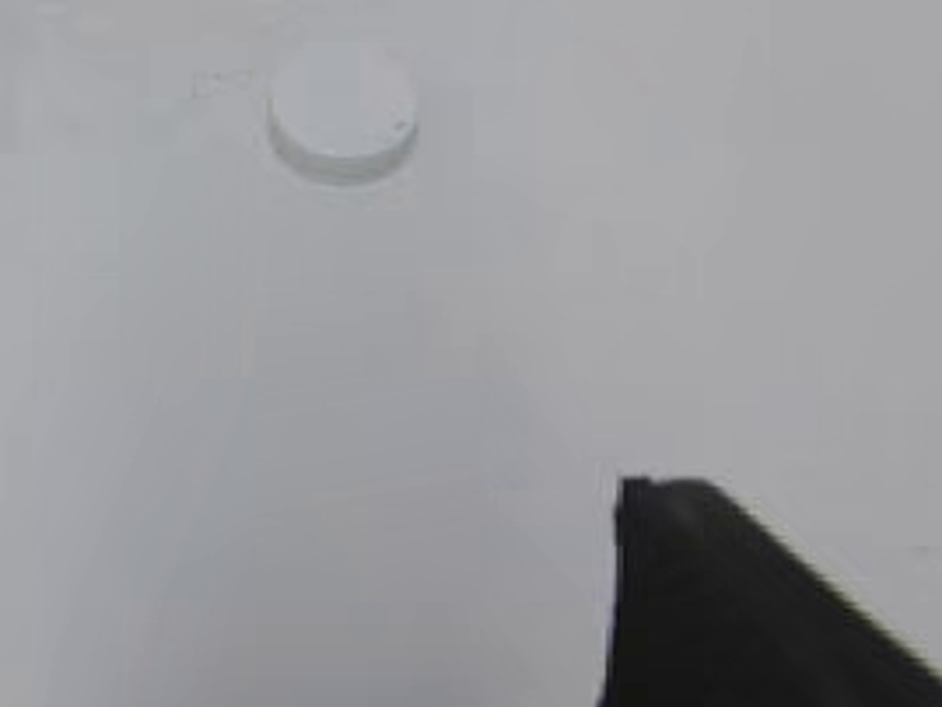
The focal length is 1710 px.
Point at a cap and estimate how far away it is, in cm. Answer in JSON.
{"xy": [344, 113], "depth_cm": 44.9}
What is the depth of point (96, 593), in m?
0.369
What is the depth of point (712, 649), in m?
0.098
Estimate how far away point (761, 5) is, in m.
0.484
